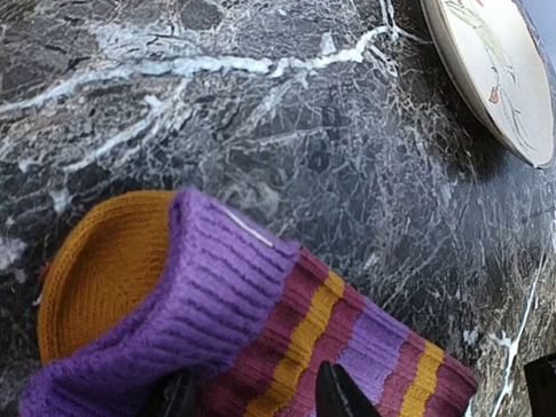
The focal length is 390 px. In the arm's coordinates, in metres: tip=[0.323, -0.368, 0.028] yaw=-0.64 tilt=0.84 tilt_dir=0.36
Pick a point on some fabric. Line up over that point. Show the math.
Fabric: at (244, 311)
Going straight down, the gripper lands at: (239, 374)
Error right in the image ≈ -0.001 m
Error up in the image ≈ 0.018 m
Image right, in the arm's axes = (cos(yaw), sin(yaw)) = (cos(-0.64), sin(-0.64)) = (0.802, -0.597)
Image up, in the arm's axes = (-sin(yaw), cos(yaw)) = (0.597, 0.802)
Move = error right * image right + error up * image up = -0.001 * (0.802, -0.597) + 0.018 * (0.597, 0.802) = (0.010, 0.015) m
New position = tip + move = (0.323, -0.368) + (0.010, 0.015) = (0.333, -0.353) m
Distance to move = sqrt(0.010^2 + 0.015^2) = 0.018 m
Lined up before the move (within 0.02 m)? 0.018 < 0.02, so yes
